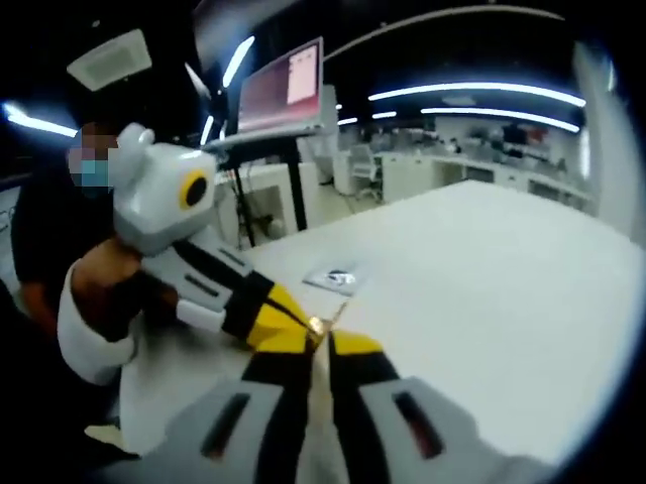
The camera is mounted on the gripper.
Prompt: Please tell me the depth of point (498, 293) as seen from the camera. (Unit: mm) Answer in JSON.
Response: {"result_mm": 156}

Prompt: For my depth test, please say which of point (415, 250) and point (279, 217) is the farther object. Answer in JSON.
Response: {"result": "point (279, 217)"}

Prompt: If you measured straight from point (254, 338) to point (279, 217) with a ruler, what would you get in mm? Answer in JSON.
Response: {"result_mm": 1963}

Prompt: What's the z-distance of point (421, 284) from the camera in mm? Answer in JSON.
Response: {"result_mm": 197}

